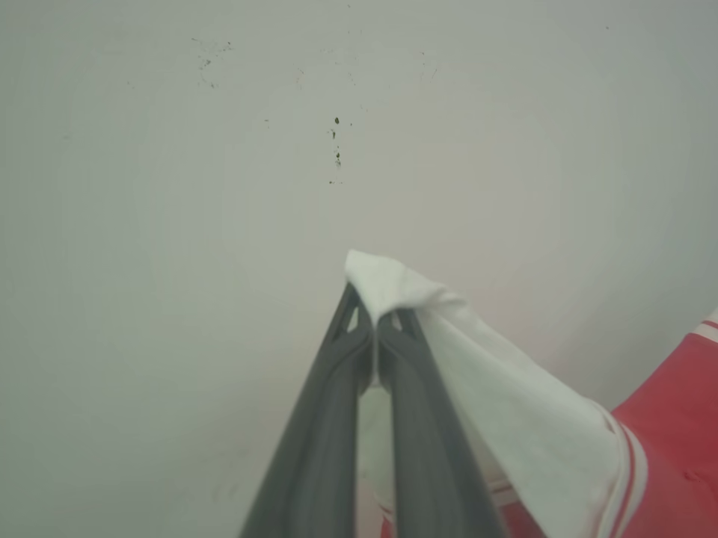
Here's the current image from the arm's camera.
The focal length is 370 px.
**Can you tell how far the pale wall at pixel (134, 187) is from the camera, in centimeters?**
24.7 cm

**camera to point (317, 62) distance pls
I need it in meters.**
0.294 m

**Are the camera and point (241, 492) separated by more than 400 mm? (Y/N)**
N

